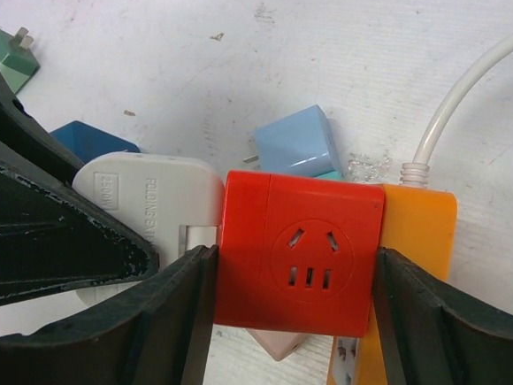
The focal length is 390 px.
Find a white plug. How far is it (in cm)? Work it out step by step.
Position in the image: (160, 192)
Opposite edges: (129, 226), (191, 159)
Size in the image = √((191 − 129)² + (226 − 159)²) = 91 px
Real size ≈ 3.5 cm
Distance = focal length × real size ÷ size in the image = 390 × 3.5 ÷ 91 = 15.0 cm
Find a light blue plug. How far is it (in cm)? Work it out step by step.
Position in the image: (295, 146)
Opposite edges: (259, 159), (331, 138)
Size in the image = √((331 − 259)² + (159 − 138)²) = 75 px
Real size ≈ 4.4 cm
Distance = focal length × real size ÷ size in the image = 390 × 4.4 ÷ 75 = 22.9 cm
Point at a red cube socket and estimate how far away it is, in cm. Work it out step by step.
Position in the image: (301, 223)
Opposite edges: (290, 331), (306, 178)
Size in the image = √((306 − 290)² + (331 − 178)²) = 154 px
Real size ≈ 5.7 cm
Distance = focal length × real size ÷ size in the image = 390 × 5.7 ÷ 154 = 14.4 cm
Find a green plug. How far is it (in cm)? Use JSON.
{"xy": [17, 64], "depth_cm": 33.3}
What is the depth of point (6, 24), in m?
0.373
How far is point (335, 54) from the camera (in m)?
0.251
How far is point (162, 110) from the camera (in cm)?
29.2
